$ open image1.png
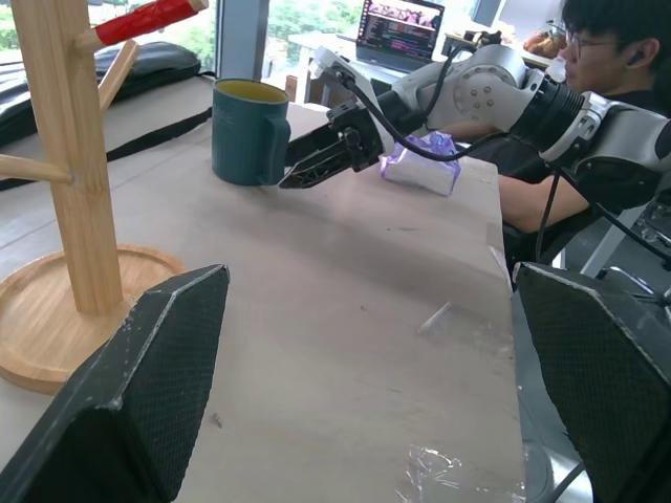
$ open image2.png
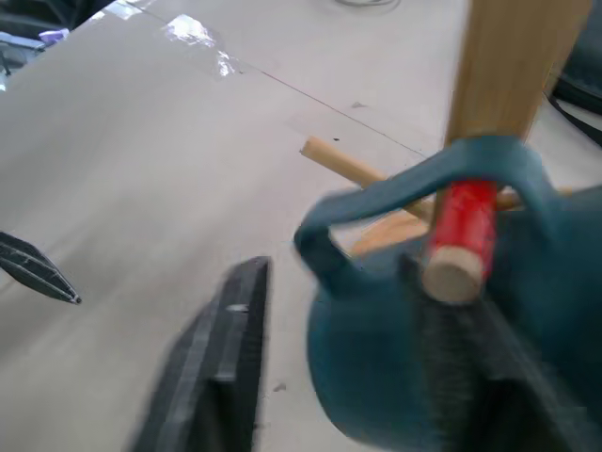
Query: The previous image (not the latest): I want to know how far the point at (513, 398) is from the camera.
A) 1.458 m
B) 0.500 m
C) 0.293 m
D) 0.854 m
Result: C)
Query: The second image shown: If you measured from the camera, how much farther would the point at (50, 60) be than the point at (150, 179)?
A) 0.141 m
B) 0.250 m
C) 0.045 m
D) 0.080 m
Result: A)
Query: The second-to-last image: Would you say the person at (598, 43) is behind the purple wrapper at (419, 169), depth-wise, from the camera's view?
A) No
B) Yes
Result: B)
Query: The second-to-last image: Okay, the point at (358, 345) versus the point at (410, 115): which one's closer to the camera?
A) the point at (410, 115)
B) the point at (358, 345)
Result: B)
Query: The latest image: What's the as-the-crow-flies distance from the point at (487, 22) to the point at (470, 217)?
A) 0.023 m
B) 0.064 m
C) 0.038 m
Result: C)
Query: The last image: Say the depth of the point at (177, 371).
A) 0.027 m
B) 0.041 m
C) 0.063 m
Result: C)
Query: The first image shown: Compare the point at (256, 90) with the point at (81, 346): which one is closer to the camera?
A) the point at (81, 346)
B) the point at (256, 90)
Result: A)
